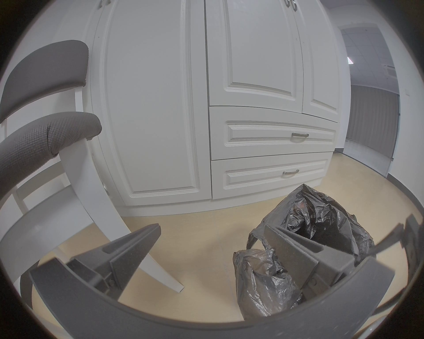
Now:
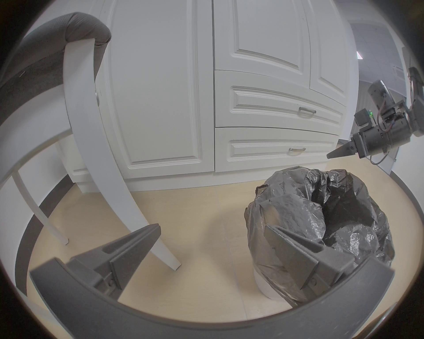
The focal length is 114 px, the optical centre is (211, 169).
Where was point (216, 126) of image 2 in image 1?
[212, 159]
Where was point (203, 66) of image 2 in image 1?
[197, 103]
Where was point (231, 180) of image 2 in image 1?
[228, 205]
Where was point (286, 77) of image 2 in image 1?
[279, 105]
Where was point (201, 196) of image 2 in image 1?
[200, 221]
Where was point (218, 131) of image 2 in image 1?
[214, 163]
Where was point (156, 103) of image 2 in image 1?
[155, 139]
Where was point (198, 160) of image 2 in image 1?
[196, 189]
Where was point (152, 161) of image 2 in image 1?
[153, 191]
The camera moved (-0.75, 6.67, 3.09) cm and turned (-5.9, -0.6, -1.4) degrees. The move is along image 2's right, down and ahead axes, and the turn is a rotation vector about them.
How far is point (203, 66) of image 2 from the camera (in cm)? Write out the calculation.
Match in image 1: (197, 103)
Lens distortion: too large to triangulate
Estimated depth ~ 26.3 cm
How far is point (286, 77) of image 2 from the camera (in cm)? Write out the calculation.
Match in image 1: (279, 105)
Lens distortion: too large to triangulate
Estimated depth ~ 29.1 cm
